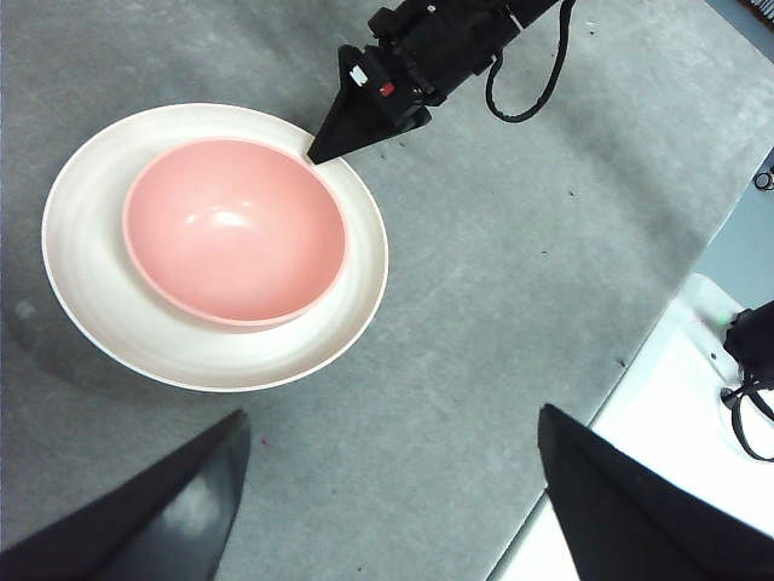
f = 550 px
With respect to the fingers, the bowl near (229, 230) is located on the left.
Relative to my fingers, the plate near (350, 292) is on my left.
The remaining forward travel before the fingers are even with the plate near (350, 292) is 0.225 metres.
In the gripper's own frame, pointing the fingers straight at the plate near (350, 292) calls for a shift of 0.031 metres to the left and 0.053 metres down.
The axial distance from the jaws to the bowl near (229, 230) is 0.249 metres.
